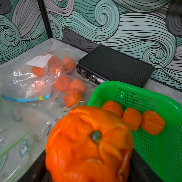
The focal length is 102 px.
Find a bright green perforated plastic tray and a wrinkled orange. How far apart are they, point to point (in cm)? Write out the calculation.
Bright green perforated plastic tray: pixel (175, 142), depth ≈ 26.7 cm
Wrinkled orange: pixel (88, 146), depth ≈ 6.5 cm
Offset in the image plane ≈ 24.7 cm
Depth offset = 26.7 - 6.5 = 20.2 cm
Total distance = √(offset in the image plane² + depth offset²) = √(24.7² + 20.2²) = 31.9 cm
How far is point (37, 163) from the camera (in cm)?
6.9
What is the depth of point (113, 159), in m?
0.063
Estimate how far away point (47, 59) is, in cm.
39.5
